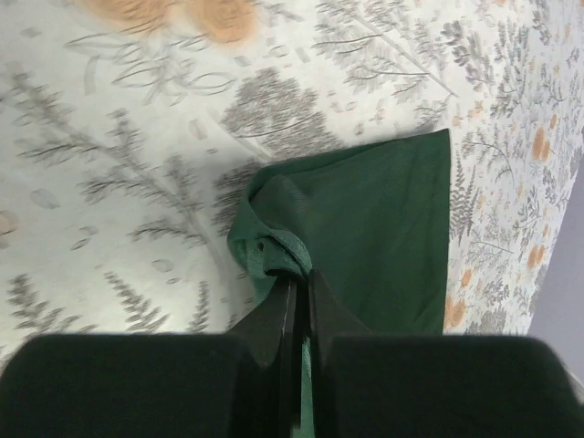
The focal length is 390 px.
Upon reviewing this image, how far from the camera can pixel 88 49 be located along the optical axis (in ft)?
0.444

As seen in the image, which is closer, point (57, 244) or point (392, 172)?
point (57, 244)

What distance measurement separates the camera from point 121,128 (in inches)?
5.80

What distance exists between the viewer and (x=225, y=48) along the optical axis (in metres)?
0.169

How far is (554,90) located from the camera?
0.474 meters

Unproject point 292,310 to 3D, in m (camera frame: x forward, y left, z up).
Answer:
(0.099, 0.000, -0.023)

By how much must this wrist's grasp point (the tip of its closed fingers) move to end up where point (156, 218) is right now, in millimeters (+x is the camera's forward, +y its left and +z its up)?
(14, 60, 21)

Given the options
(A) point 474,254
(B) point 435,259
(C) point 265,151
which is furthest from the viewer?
(A) point 474,254

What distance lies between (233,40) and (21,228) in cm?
10.9

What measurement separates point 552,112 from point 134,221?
536 millimetres

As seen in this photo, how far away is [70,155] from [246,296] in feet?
0.345

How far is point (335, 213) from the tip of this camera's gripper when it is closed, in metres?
0.087

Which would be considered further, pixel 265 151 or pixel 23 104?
pixel 265 151

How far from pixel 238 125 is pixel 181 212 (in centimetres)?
4.7

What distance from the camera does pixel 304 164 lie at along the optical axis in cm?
21.1

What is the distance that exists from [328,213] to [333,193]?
0.012m

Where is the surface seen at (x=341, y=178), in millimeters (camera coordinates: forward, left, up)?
(228, -29, 24)

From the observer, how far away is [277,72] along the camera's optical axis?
189 millimetres

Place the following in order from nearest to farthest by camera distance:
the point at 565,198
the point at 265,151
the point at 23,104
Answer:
the point at 23,104 → the point at 265,151 → the point at 565,198

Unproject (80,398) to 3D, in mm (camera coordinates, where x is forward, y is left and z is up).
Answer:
(31, 17, -14)

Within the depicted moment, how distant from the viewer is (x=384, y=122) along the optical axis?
0.253m

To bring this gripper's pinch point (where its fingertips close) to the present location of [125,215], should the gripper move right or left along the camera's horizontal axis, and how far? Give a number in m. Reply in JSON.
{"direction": "left", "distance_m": 0.069}

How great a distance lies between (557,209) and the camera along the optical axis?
60.5cm

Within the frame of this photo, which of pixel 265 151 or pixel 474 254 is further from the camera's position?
pixel 474 254

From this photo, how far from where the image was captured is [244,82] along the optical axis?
7.00 inches

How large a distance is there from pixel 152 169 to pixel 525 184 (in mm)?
464

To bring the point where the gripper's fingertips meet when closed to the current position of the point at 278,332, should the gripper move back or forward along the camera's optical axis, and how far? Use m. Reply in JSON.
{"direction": "back", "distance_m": 0.065}
